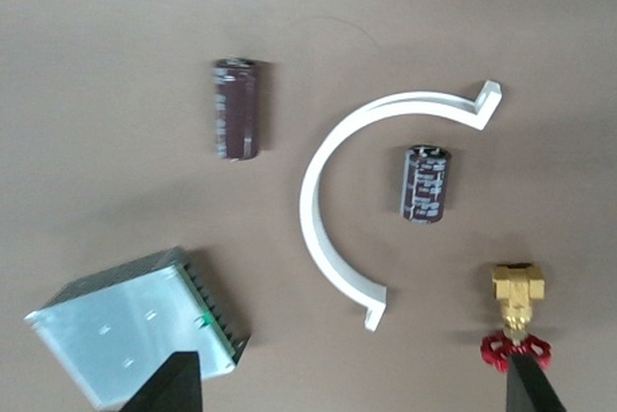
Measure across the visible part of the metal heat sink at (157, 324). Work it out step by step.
True size ≈ 13.4 cm
Edges: (57, 358), (216, 305)
Size in pixels = √((216 − 57)² + (358 − 305)²) = 168 px
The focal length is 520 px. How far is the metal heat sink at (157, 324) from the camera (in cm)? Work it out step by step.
Depth = focal length × true size / size in pixels = 520 × 13.4 / 168 = 41.5 cm
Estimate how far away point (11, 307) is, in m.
0.432
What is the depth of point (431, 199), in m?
0.342
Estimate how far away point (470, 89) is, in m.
0.342
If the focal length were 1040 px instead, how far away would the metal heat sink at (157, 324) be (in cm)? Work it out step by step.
Depth = focal length × true size / size in pixels = 1040 × 13.4 / 168 = 83.0 cm
